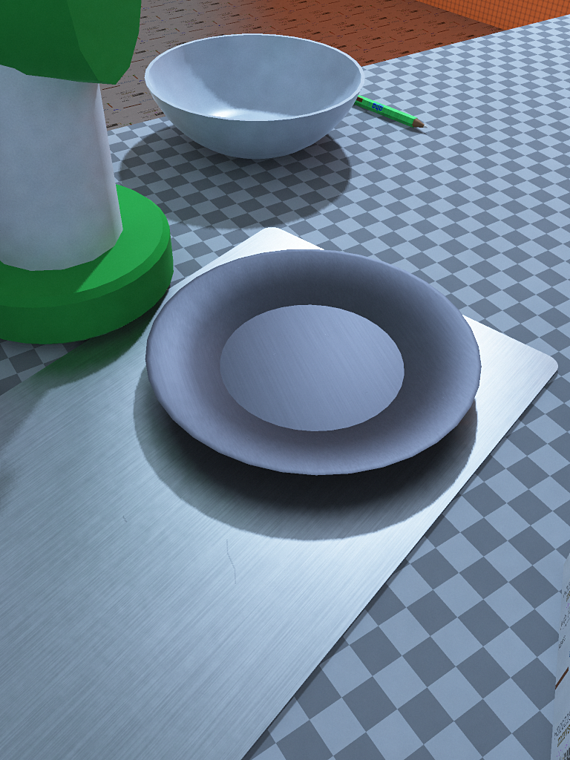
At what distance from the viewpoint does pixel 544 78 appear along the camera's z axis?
0.73m

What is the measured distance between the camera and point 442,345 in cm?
41.2

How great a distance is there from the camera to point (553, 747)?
0.27 metres

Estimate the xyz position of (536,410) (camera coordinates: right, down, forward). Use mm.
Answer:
(140, 17, 398)

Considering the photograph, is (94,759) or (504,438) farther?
(504,438)

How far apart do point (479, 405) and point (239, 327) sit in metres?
0.15

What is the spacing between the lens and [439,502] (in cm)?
34.9

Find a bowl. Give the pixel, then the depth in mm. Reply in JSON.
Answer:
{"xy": [254, 92], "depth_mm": 661}

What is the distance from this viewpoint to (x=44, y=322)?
0.41m

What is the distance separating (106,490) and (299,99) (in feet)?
1.45

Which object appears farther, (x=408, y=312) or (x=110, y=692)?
(x=408, y=312)

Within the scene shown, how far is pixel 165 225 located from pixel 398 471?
0.22m

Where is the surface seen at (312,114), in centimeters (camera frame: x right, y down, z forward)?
(2.0, -19.8, 53.5)

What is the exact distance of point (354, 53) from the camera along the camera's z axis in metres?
3.00

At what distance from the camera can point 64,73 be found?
33.8 cm

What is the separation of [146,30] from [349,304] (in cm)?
315.2

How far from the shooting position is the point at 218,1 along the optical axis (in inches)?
135.71

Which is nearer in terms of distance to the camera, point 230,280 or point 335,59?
point 230,280
